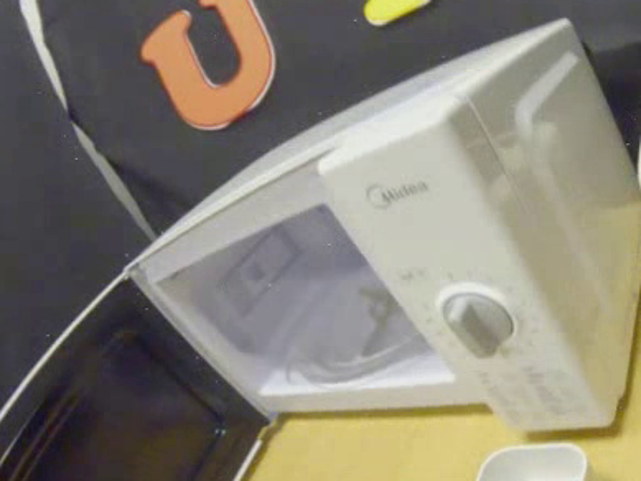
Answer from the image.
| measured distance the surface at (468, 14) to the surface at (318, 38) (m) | 0.25 |
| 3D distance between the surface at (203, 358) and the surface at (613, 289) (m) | 0.41 |
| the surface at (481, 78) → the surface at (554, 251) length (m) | 0.12 |
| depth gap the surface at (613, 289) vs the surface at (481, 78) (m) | 0.05 |
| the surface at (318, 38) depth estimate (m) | 0.81 |
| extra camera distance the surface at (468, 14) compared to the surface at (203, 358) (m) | 0.11 |
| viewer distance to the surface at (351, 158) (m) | 0.27 |
